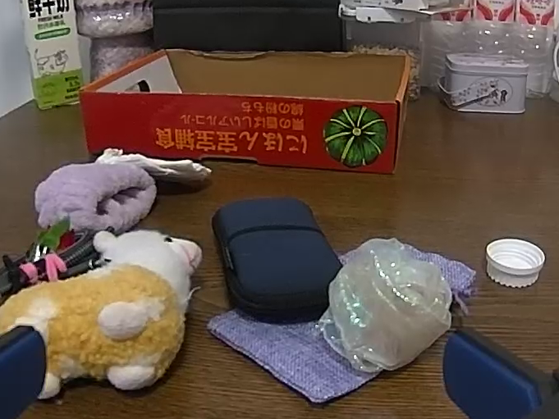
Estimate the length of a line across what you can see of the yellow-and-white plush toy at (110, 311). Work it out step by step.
Physical size ≈ 6.5 cm
Edges: (83, 274), (159, 377)
Apparent size = sqrt((159 - 83)^2 + (377 - 274)^2) = 128 px
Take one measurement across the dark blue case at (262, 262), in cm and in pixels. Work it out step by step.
Physical size ≈ 6.7 cm
Edges: (224, 272), (330, 247)
Apparent size = sqrt((330 - 224)^2 + (272 - 247)^2) = 109 px
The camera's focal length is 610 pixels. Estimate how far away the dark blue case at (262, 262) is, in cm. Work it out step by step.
Distance = focal length * physical size / apparent size = 610 * 6.7 / 109 = 37.5 cm
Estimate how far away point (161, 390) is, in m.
0.307
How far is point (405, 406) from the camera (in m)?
0.286
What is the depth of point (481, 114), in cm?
72.0
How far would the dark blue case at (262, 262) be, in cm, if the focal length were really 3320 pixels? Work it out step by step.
Distance = focal length * physical size / apparent size = 3320 * 6.7 / 109 = 204.1 cm
